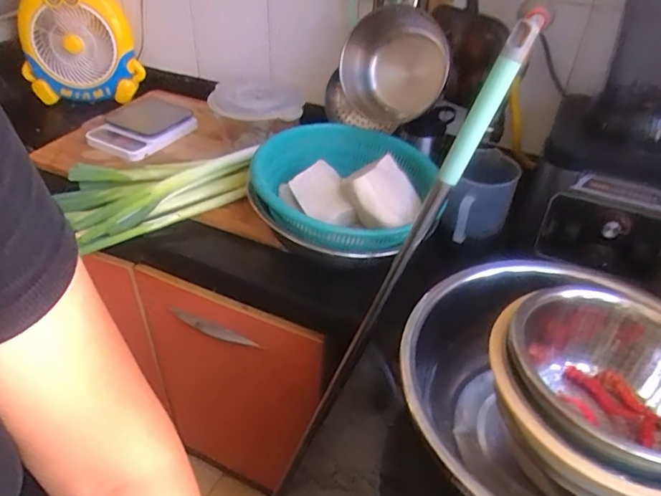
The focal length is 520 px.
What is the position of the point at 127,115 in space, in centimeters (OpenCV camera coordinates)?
(-46.3, -30.3, 118.9)

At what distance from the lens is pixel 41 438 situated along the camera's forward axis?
25.3 centimetres

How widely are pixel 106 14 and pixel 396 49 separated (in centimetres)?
69.2

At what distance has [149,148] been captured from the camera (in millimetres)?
1041

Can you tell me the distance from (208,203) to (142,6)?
585mm

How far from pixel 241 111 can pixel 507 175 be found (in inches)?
19.52

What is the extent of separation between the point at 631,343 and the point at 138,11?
1155 millimetres

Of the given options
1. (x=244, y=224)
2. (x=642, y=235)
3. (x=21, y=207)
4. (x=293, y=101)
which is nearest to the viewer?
(x=21, y=207)

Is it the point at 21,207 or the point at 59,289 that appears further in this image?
the point at 59,289

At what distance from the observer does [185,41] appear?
1194mm

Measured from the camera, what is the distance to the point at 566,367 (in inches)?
23.41

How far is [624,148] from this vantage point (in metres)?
0.710

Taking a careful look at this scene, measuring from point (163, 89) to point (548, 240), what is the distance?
940 mm

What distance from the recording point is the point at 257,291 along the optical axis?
87.2 centimetres

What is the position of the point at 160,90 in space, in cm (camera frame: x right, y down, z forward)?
(-39.9, -37.0, 122.7)

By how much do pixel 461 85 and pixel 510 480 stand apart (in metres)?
0.693

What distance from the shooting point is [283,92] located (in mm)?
979

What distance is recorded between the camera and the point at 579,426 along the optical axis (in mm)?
458

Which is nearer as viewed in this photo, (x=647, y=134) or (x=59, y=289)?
(x=59, y=289)

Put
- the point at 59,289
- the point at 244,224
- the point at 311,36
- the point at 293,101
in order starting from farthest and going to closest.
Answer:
the point at 311,36
the point at 293,101
the point at 244,224
the point at 59,289

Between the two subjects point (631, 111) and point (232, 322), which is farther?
point (232, 322)

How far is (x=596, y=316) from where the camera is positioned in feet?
1.941

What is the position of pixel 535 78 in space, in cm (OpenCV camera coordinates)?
(34.7, -28.7, 88.2)
